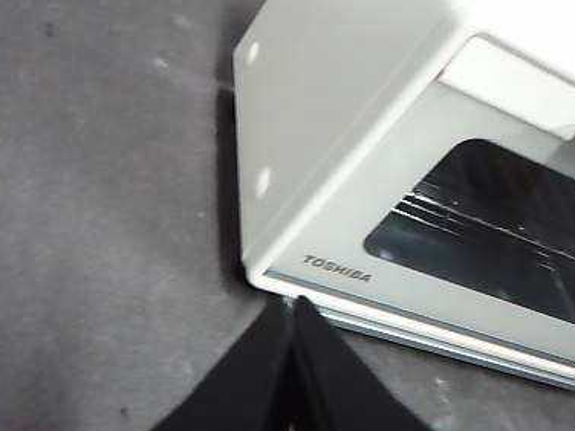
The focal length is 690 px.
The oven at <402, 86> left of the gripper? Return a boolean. False
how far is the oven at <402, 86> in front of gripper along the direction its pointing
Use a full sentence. Projected onto the approach axis, the distance from the fingertips to the oven at <402, 86> comes to 169 mm.
